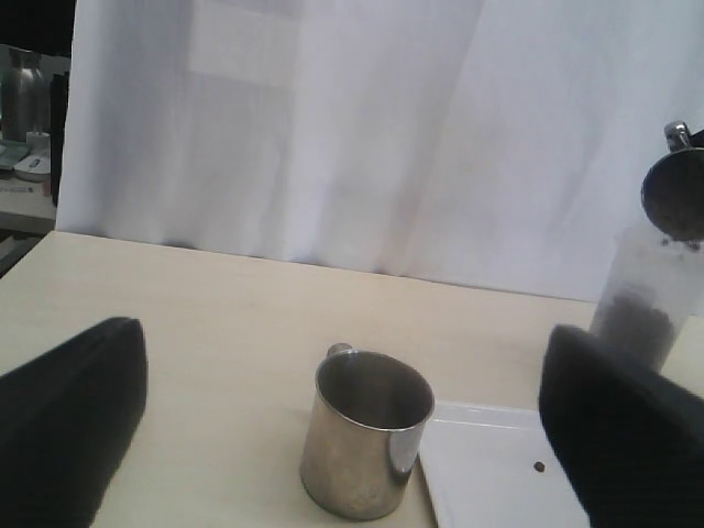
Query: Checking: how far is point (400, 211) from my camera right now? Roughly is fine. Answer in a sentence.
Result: Relative to the camera, point (400, 211) sits at a depth of 70 cm.
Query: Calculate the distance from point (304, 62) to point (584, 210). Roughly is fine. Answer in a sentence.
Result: From point (304, 62) to point (584, 210) it is 41 cm.
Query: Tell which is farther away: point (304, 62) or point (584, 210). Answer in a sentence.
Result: Comparing point (584, 210) and point (304, 62), the more distant object is point (584, 210).
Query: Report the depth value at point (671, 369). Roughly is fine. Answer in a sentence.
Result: The estimated depth of point (671, 369) from the camera is 64 cm.
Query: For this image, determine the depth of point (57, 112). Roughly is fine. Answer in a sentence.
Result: Point (57, 112) sits 73 cm from the camera.
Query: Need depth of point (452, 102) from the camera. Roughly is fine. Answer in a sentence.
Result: The distance between the lens and point (452, 102) is 65 cm.
